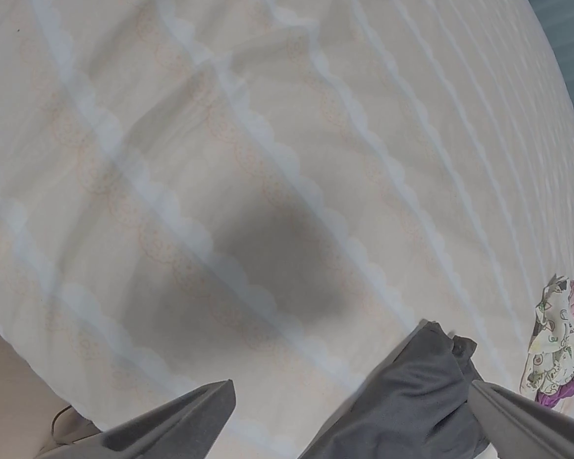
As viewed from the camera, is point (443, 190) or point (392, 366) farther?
point (443, 190)

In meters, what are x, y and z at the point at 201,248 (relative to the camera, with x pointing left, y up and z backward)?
(0.052, -0.010, -0.155)

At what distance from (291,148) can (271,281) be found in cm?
9.2

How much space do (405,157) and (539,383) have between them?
1.753 ft

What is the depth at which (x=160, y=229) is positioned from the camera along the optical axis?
0.482 feet

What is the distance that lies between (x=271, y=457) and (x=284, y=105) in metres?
0.265

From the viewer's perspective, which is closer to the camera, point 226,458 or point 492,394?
point 492,394

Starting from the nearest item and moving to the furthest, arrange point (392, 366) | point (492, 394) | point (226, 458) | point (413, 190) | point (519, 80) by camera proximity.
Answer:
point (492, 394), point (226, 458), point (392, 366), point (413, 190), point (519, 80)

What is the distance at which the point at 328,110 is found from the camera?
0.618 feet

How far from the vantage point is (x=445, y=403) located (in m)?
0.173

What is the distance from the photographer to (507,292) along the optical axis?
0.910ft

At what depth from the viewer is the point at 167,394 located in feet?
0.462

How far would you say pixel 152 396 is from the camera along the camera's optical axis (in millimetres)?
138

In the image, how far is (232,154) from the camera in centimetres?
16.4

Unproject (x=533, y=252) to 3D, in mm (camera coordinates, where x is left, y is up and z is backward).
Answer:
(-431, -27, -317)

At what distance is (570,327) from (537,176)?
0.374 metres

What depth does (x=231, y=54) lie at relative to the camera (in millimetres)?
163

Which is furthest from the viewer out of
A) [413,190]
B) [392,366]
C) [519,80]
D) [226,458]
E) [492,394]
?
[519,80]

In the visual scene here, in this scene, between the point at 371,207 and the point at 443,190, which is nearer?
the point at 371,207

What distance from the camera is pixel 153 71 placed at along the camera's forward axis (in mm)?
144

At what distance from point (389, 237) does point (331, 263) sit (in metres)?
0.060

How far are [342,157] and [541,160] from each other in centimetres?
49.3

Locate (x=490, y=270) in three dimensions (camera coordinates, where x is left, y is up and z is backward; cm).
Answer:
(-26.3, -4.8, -26.0)
